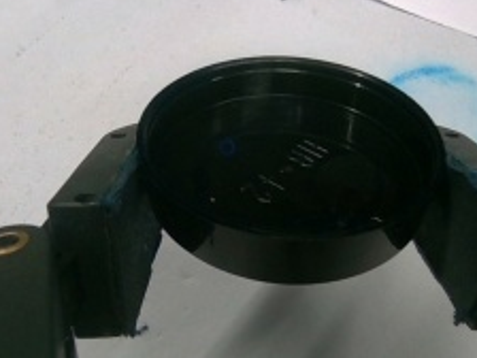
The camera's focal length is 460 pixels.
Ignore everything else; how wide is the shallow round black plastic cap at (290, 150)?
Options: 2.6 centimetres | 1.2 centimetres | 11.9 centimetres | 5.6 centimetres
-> 5.6 centimetres
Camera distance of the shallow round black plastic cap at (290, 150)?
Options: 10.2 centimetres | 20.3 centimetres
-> 10.2 centimetres
